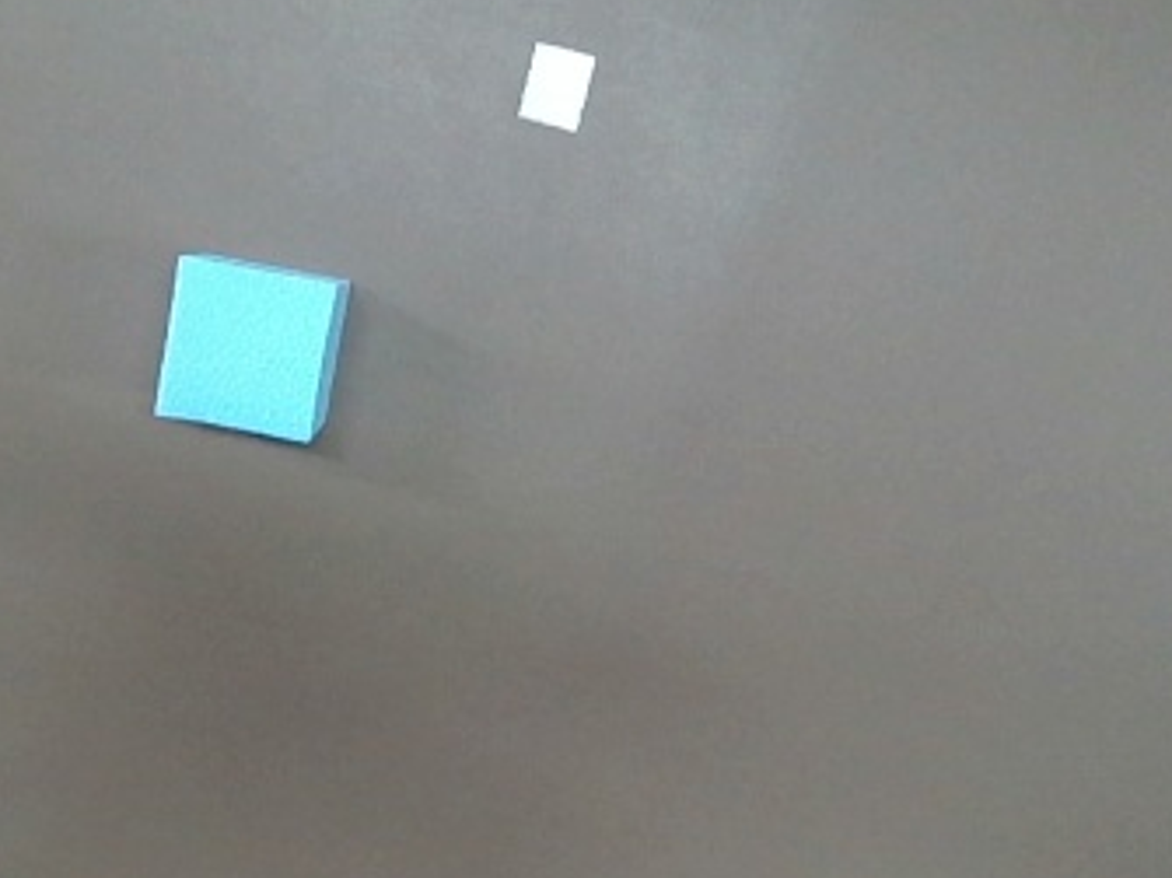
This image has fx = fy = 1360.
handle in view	False
object width the light blue block	6.4 cm
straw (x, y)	Not found
